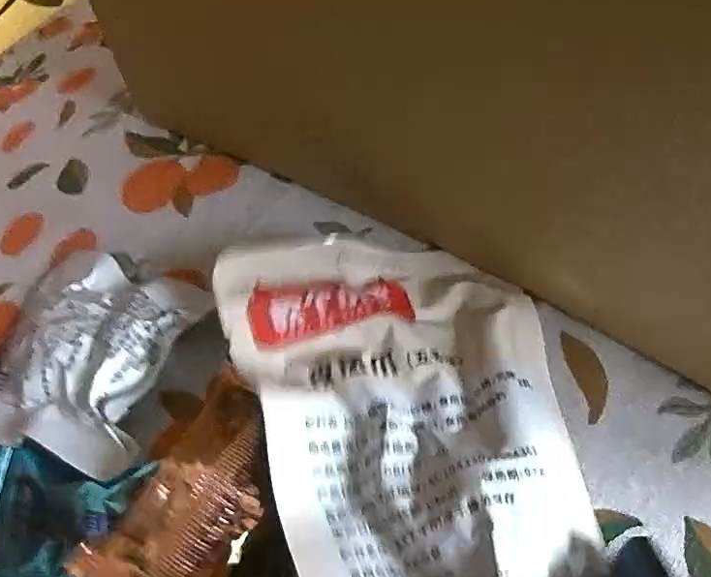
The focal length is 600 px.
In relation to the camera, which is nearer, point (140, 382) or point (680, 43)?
point (680, 43)

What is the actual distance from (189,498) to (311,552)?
0.026 meters

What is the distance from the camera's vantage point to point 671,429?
12.1 centimetres

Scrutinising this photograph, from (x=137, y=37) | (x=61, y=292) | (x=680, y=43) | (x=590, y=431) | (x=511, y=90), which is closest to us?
(x=680, y=43)

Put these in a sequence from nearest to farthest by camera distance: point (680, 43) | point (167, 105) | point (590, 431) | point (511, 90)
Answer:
point (680, 43)
point (511, 90)
point (590, 431)
point (167, 105)

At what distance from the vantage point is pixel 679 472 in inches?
4.50

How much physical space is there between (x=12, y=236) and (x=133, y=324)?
0.103 m

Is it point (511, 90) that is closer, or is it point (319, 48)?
point (511, 90)

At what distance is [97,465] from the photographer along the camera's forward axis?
0.120m

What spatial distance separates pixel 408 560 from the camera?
99mm

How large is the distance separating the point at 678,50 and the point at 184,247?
5.68 inches

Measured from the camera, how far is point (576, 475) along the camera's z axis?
10.9 cm

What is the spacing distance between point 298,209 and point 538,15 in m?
0.105

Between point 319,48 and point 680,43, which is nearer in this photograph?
point 680,43

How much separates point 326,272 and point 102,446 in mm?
64

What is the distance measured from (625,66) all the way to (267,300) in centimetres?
8.3

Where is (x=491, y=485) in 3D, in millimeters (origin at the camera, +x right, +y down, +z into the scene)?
(24, 36, 102)

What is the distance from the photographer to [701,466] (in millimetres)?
114

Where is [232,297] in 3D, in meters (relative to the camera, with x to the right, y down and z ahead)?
(-0.026, 0.001, 0.126)

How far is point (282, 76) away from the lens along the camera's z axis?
0.144 metres

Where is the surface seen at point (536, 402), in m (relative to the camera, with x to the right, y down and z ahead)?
(0.037, 0.023, 0.118)

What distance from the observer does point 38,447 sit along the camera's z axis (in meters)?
0.130

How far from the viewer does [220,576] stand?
0.338 ft
